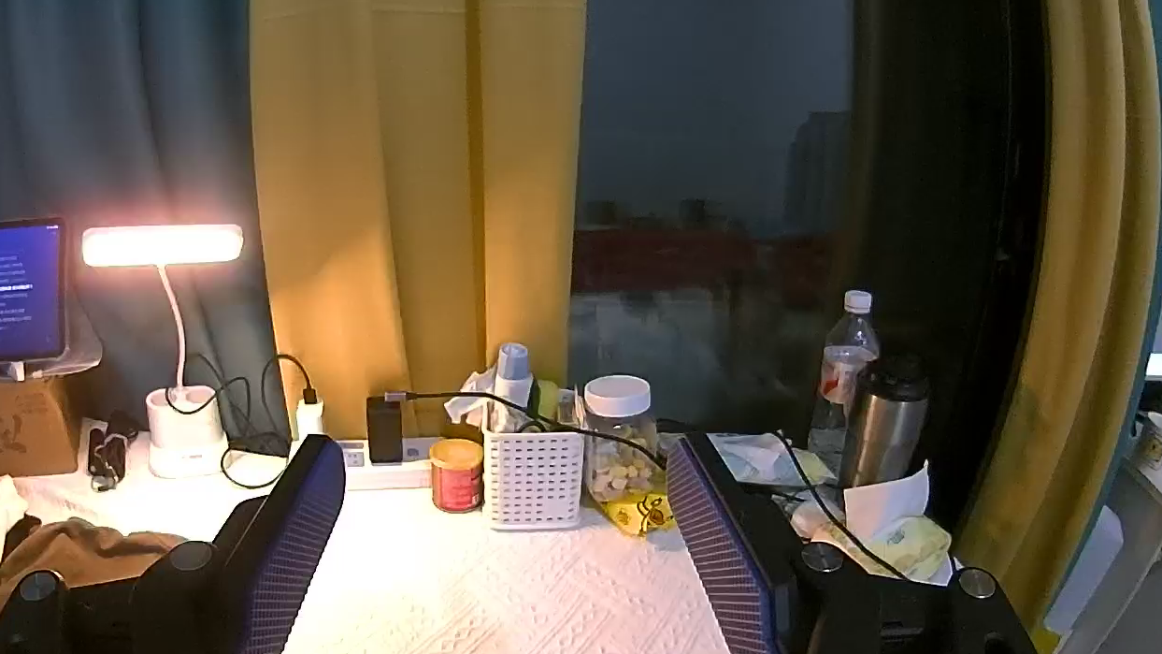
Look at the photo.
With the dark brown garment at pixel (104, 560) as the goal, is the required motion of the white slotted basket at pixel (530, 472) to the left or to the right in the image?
Left.

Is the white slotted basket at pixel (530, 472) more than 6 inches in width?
No.

